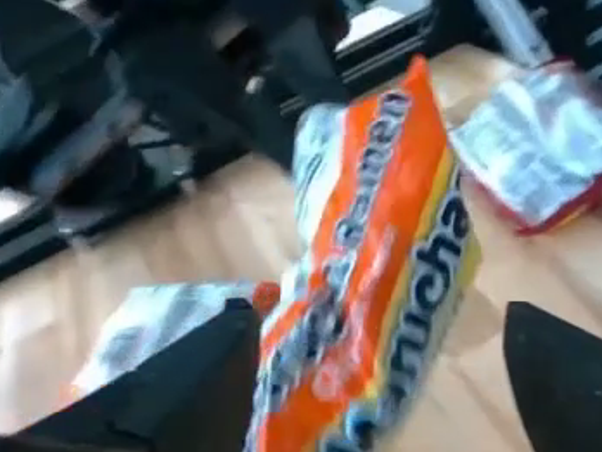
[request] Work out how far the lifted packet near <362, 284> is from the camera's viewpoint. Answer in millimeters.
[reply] 122 millimeters.
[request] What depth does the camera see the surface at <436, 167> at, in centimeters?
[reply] 12.8 centimeters.
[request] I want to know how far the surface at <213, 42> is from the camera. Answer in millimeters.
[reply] 189 millimeters.
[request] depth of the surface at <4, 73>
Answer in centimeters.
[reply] 42.9 centimeters.
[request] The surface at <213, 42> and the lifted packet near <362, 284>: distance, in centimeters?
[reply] 10.8 centimeters.
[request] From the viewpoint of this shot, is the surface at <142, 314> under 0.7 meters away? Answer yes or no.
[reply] Yes.
